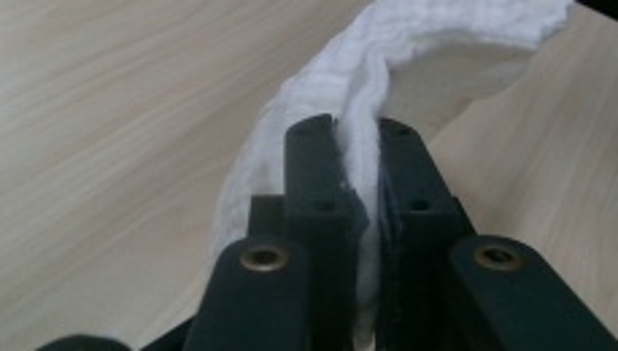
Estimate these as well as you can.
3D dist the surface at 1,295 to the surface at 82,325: 3.5 centimetres
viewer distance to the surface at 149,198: 27.9 centimetres
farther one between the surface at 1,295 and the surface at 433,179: The surface at 1,295
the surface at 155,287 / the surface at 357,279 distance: 18.0 centimetres
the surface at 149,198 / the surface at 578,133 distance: 28.3 centimetres
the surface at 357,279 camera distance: 8.7 centimetres
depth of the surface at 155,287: 24.8 centimetres
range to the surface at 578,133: 39.4 centimetres
